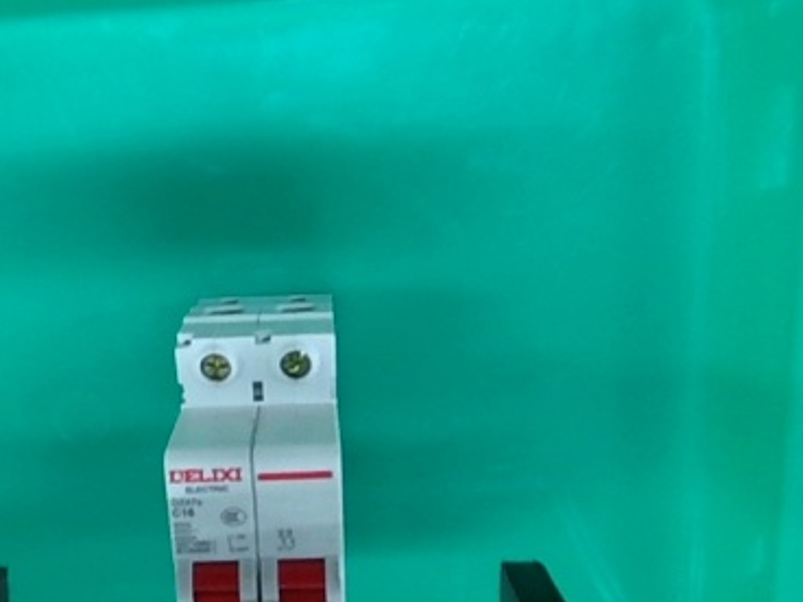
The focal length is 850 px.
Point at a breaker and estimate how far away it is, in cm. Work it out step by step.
Position in the image: (254, 476)
Edge pixels: (167, 480), (341, 475)
Size in the image = sqrt((341 - 167)^2 + (480 - 475)^2) = 174 px
Real size ≈ 3.6 cm
Distance = focal length * real size / size in the image = 850 * 3.6 / 174 = 17.6 cm
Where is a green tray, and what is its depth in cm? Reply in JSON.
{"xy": [535, 107], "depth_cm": 21.8}
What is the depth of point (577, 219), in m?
0.23
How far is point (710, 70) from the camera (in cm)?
21.3
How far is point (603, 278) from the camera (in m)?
0.23
